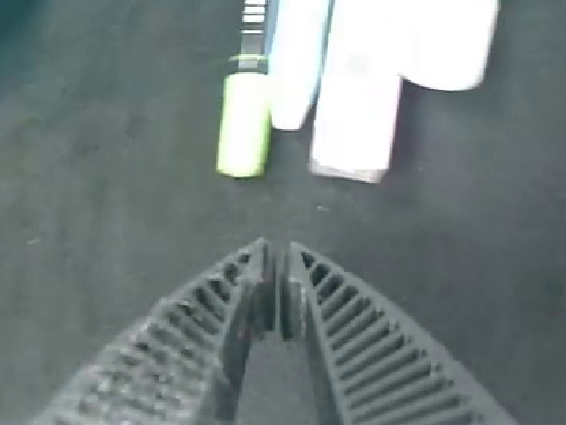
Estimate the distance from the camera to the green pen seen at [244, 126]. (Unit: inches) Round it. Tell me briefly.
6 in, roughly.
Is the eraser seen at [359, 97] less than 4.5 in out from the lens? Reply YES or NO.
NO.
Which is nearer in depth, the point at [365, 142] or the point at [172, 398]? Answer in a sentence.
The point at [172, 398] is closer to the camera.
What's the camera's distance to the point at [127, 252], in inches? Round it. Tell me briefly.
6 in, roughly.
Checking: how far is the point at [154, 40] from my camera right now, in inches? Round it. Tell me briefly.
Depth: 7 in.
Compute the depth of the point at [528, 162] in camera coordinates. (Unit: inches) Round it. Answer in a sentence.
I'd estimate 6 in.
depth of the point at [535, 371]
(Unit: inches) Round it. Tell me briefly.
Around 6 in.
